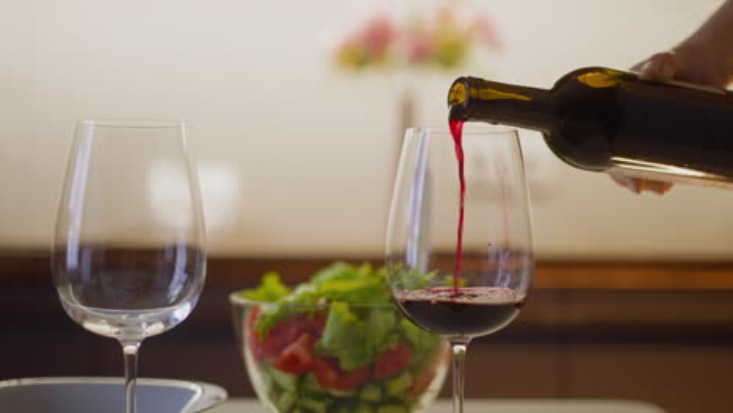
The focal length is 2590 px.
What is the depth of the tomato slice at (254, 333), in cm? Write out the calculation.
Endpoints: (253, 307), (256, 359)
Real span ≈ 3.7 cm
Span in the image = √((256 − 253)² + (359 − 307)²) = 52 px
Distance from the camera = focal length × real span / span in the image = 2590 × 3.7 / 52 = 184.3 cm
